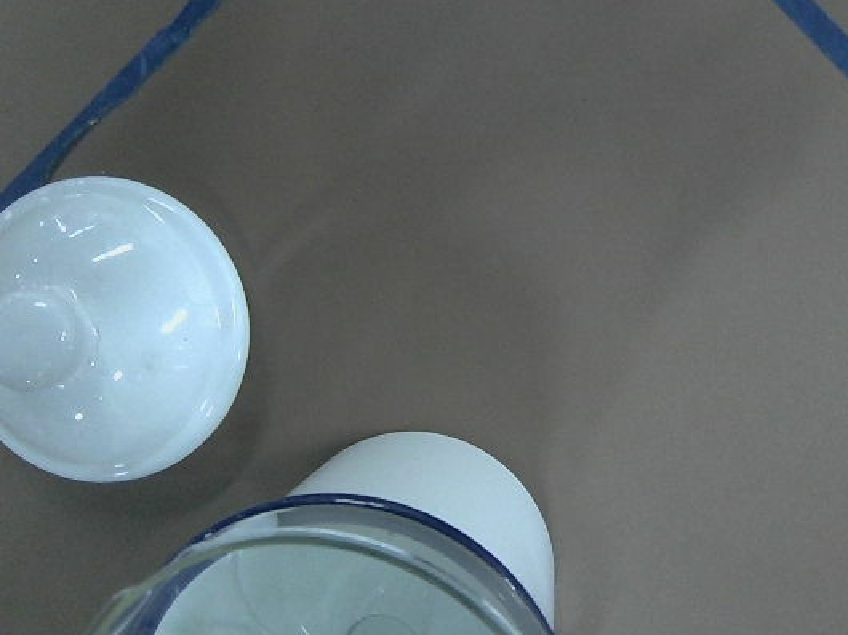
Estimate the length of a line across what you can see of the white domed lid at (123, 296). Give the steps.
True span ≈ 10.2 cm
Edges: (123, 179), (123, 479)
Apparent span = 479 - 179 = 300 px
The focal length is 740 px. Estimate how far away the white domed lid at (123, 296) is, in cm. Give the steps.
Depth = focal length * true span / apparent span = 740 * 10.2 / 300 = 25.2 cm
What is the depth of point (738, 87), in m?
0.253
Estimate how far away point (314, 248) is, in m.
0.265
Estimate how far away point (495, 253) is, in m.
0.260
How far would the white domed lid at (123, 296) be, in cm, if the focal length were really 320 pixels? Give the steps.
Depth = focal length * true span / apparent span = 320 * 10.2 / 300 = 10.9 cm
